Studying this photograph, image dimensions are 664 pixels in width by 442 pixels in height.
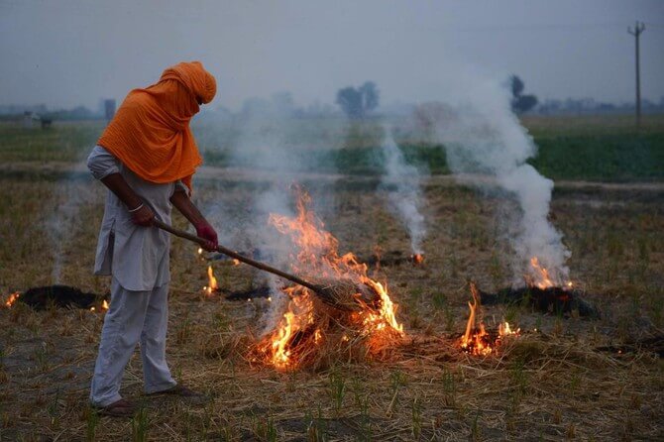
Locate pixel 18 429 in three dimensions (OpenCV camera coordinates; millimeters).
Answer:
(-1798, 1196, 4691)

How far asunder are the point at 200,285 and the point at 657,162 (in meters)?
19.9

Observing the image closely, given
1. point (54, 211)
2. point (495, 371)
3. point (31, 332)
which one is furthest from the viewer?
point (54, 211)

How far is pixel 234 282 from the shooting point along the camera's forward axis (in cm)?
878

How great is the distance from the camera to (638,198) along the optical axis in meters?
16.6

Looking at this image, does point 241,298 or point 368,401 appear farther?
point 241,298

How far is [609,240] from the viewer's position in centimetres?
1095

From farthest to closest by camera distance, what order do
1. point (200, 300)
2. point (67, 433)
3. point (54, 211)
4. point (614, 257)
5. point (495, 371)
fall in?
point (54, 211)
point (614, 257)
point (200, 300)
point (495, 371)
point (67, 433)

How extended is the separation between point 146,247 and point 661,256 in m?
7.50

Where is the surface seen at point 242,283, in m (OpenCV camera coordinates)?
(-0.96, 0.67, 8.73)

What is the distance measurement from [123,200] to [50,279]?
4310 mm

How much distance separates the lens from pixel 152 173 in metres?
4.90

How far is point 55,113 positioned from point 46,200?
43.4ft

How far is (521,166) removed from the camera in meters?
9.28

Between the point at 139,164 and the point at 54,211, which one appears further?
the point at 54,211

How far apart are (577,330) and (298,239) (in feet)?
8.16

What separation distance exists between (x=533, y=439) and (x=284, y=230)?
3.51m

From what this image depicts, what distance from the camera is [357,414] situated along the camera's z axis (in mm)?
4871

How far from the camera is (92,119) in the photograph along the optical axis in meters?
26.9

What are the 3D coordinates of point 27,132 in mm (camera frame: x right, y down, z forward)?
(-11226, -3267, 30156)

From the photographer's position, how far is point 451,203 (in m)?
15.2

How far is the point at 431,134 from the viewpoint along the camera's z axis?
16469 millimetres
